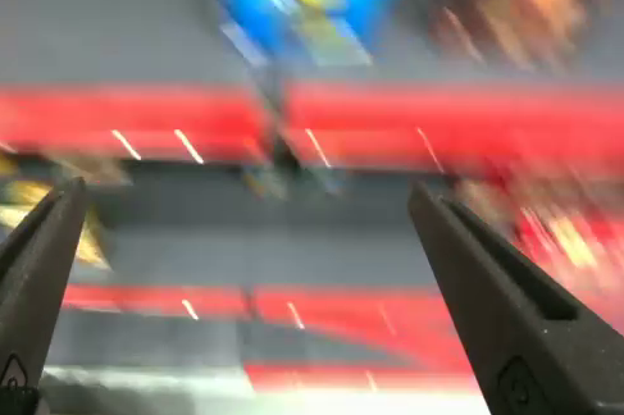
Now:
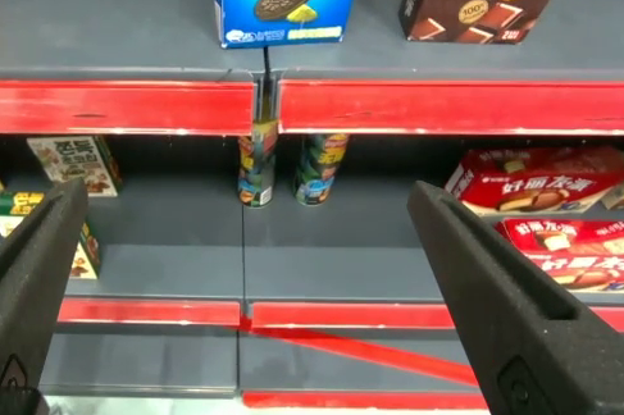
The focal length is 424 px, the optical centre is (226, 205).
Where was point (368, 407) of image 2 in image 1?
[370, 386]
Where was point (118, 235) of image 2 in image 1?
[129, 219]
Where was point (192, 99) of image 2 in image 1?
[202, 111]
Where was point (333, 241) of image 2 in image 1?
[342, 231]
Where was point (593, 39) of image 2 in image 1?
out of view
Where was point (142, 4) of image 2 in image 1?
[150, 3]
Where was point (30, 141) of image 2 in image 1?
hidden
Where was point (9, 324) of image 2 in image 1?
on the gripper
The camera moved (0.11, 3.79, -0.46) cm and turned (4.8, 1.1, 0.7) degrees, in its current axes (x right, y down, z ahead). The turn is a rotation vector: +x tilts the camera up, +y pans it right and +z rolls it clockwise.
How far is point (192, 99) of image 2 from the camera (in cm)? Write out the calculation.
In image 1: (202, 111)
Lens distortion: small
With the camera's turn undone = (202, 111) rotated by (-4.8, -1.1, -0.7) degrees = (193, 148)
Parallax in y = 148 - 99 = 49 px
Pixels from centre = 148 - 205 = -57 px
Depth = (focal length · move down - pixels from centre · move ahead) / parallax = (424 · 3.79 - (-57) · (-0.46)) / 49 = (1606.96 - 26.22) / 49 = 1580.74 / 49 = 32.3 cm
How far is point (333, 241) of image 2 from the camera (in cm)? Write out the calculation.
In image 1: (342, 231)
Lens distortion: small
With the camera's turn undone = (342, 231) rotated by (-4.8, -1.1, -0.7) degrees = (335, 265)
Parallax in y = 265 - 241 = 24 px
Pixels from centre = 265 - 205 = 60 px
Depth = (focal length · move down - pixels from centre · move ahead) / parallax = (424 · 3.79 - 60 · (-0.46)) / 24 = (1606.96 - (-27.6)) / 24 = 1634.56 / 24 = 68.1 cm
